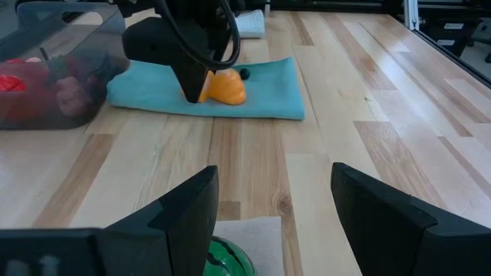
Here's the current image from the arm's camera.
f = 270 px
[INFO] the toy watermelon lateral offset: 1.9 cm left
